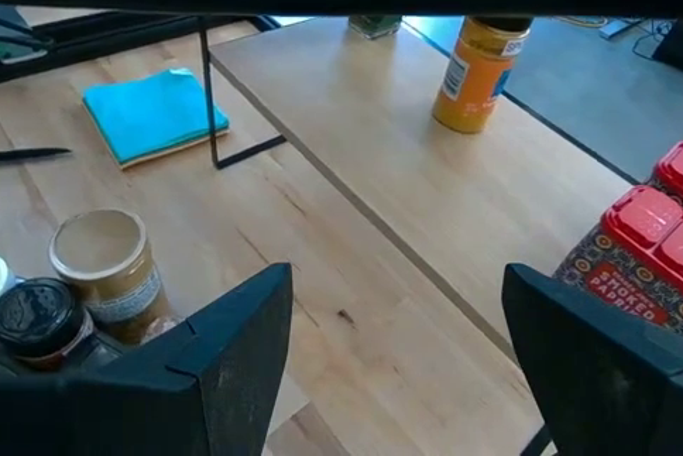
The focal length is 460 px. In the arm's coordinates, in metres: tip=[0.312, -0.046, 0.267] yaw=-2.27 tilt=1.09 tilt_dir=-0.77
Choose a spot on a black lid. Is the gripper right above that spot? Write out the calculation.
Black lid: pixel (35, 316)
Where the gripper would land: below the picture
Gap right in the picture ≈ -0.178 m
Gap up in the picture ≈ 0.069 m
Picture right, in the arm's axes = (cos(yaw), sin(yaw)) = (cos(-2.27), sin(-2.27)) = (-0.644, -0.765)
Picture up, in the arm's axes = (-sin(yaw), cos(yaw)) = (0.765, -0.644)
Move = gap right * picture right + gap up * picture up = -0.178 * (-0.644, -0.765) + 0.069 * (0.765, -0.644) = (0.167, 0.092) m
Goal = tip + move = (0.312, -0.046) + (0.167, 0.092) = (0.479, 0.046) m
Length of the move = sqrt(0.167^2 + 0.092^2) = 0.191 m
Lined up (within 0.02 m)? 0.191 >= 0.02, so no
